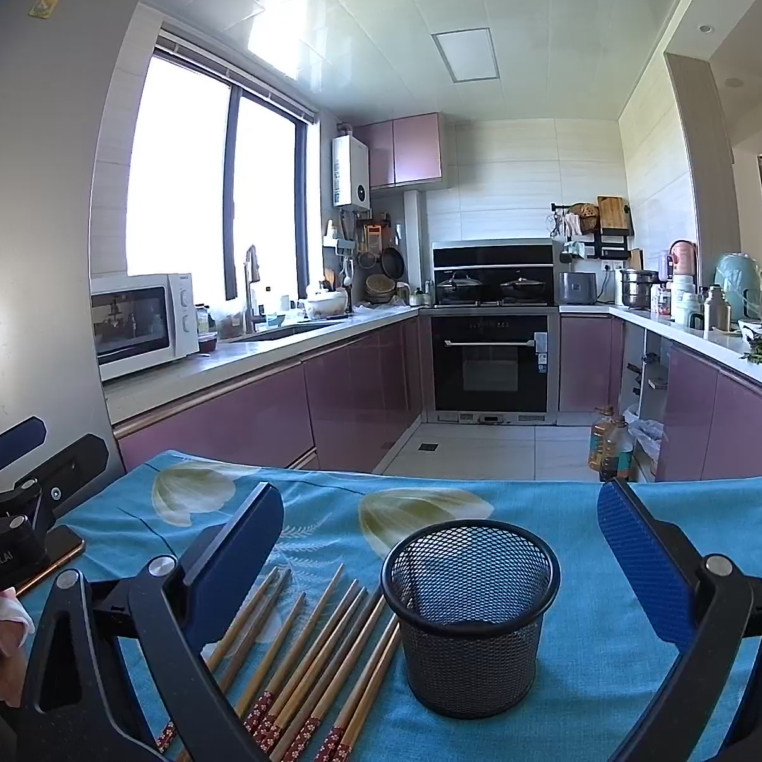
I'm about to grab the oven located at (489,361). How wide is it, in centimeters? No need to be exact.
approximately 88 centimeters
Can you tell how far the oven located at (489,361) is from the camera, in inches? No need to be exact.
approximately 98 inches
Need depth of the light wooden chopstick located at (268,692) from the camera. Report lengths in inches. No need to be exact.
approximately 7 inches
